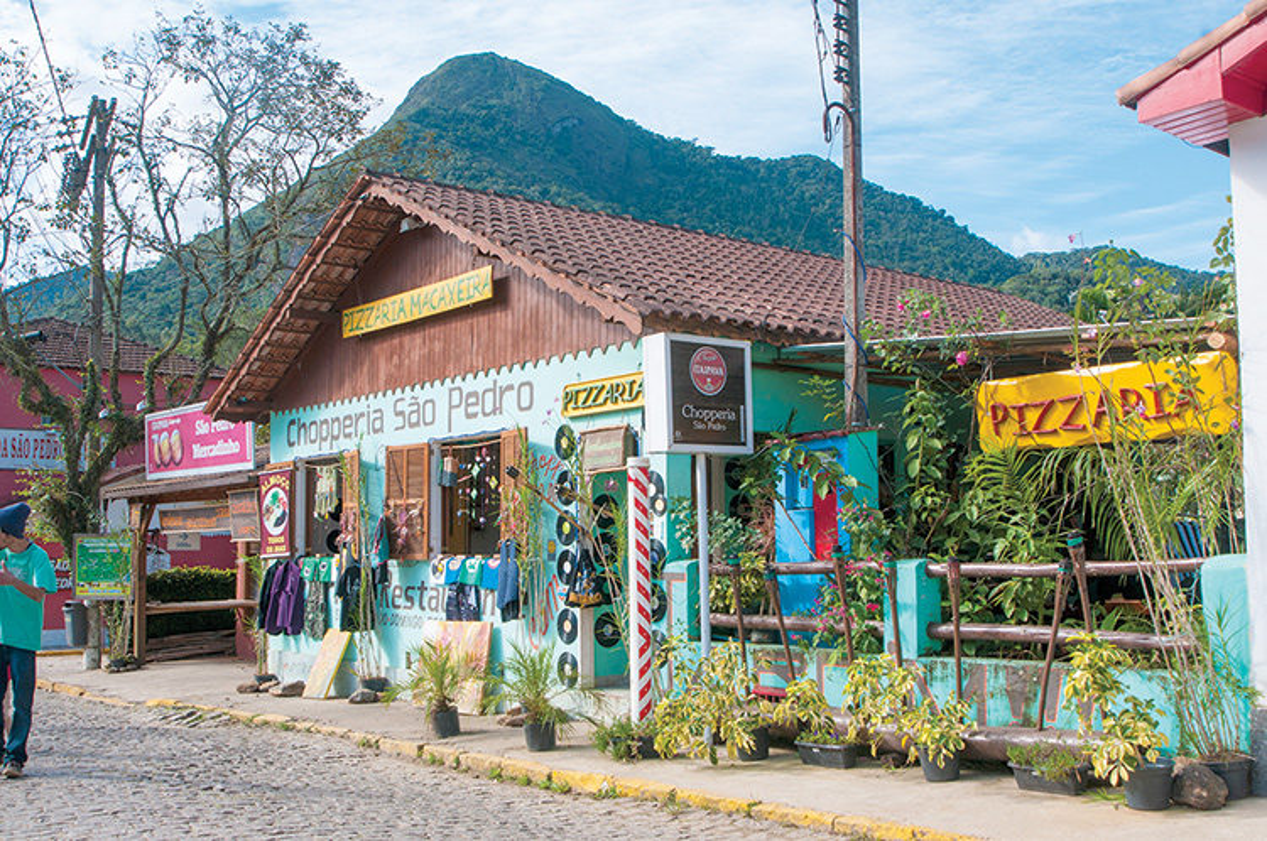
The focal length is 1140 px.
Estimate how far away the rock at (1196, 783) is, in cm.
598.8
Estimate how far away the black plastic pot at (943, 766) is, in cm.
703.5
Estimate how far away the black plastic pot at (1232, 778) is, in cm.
608.6
